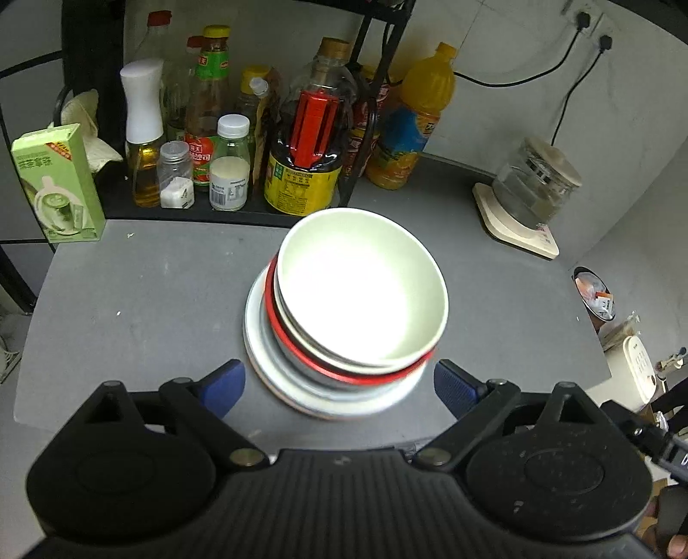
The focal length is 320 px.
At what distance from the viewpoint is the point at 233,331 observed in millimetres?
331

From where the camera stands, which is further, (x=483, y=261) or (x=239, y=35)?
(x=483, y=261)

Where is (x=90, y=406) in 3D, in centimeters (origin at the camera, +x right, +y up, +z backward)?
(-7.2, -3.5, -6.7)

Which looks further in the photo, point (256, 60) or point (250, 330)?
point (256, 60)

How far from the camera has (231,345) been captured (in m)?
0.321

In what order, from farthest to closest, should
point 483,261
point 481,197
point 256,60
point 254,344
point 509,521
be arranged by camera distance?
point 481,197 > point 483,261 > point 256,60 > point 254,344 > point 509,521

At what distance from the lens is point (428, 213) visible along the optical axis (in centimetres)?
55.3

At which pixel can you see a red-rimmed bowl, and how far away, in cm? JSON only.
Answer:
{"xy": [283, 333], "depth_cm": 24.2}

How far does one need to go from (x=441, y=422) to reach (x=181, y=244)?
386mm

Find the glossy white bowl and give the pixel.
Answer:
[361, 288]

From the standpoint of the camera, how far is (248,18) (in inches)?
12.99

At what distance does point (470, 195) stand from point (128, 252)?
649 millimetres

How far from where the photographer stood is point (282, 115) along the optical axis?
33.9cm

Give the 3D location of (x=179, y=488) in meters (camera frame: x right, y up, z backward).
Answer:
(-0.030, -0.038, -0.045)

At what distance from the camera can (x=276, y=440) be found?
0.279m

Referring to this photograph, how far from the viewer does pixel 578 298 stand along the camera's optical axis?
57.1 centimetres

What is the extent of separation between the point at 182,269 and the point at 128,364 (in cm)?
13.2

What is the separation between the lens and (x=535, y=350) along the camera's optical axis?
1.448 feet

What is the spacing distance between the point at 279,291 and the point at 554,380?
0.457 meters
